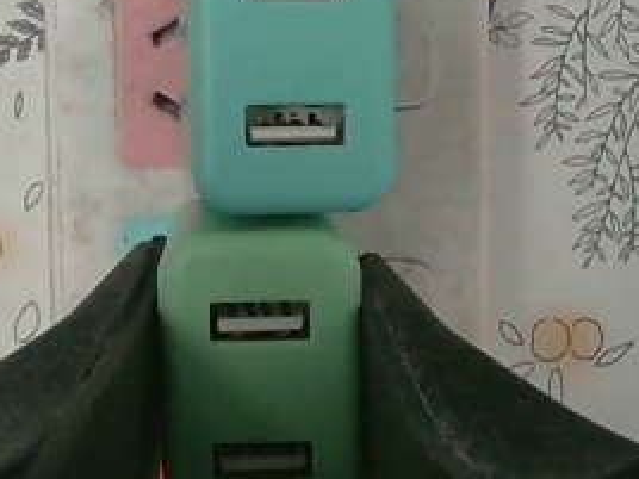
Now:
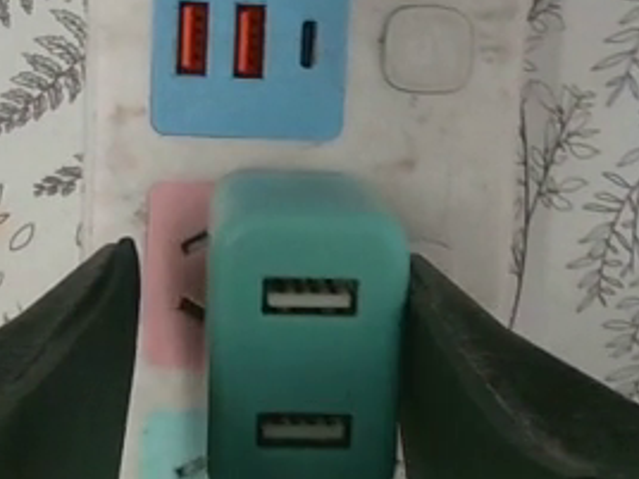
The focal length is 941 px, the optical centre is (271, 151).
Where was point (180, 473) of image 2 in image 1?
hidden
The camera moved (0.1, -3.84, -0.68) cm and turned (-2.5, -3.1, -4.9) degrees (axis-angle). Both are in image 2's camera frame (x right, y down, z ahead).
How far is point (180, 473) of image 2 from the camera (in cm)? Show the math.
In image 1: hidden, so can't triangulate
Estimated depth ≈ 17.0 cm
